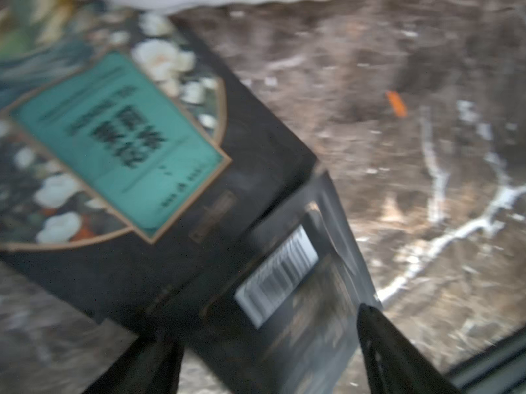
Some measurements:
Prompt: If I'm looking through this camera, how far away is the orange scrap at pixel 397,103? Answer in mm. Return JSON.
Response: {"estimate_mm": 124}

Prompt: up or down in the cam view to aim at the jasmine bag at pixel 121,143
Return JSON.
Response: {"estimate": "up"}

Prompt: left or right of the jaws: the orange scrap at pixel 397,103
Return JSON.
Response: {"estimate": "right"}

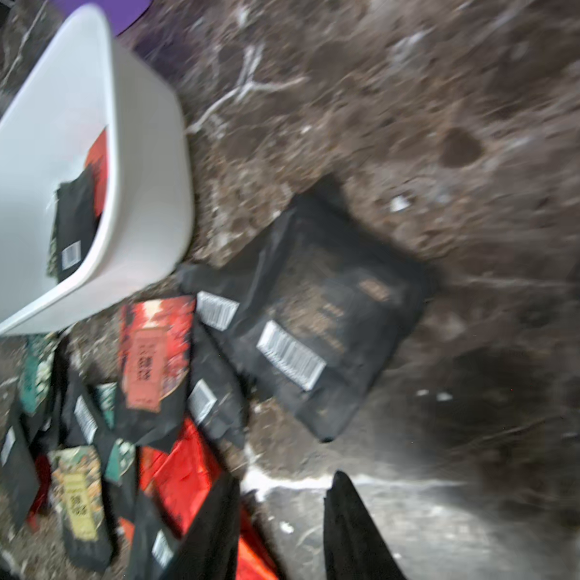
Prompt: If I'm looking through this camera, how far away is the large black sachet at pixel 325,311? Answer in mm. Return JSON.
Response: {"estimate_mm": 154}

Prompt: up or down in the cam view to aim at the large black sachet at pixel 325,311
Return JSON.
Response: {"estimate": "up"}

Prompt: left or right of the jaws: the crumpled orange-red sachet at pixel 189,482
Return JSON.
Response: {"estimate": "left"}

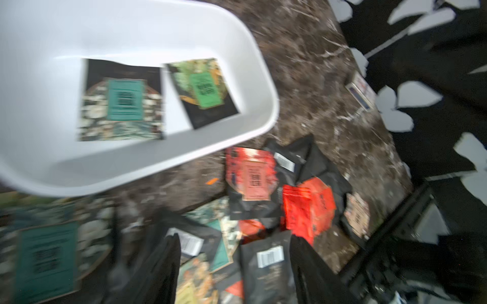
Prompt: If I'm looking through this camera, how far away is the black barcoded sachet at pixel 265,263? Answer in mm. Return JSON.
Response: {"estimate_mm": 212}

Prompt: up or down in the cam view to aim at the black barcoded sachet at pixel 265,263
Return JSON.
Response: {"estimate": "down"}

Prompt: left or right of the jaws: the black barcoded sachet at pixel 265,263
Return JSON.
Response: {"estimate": "right"}

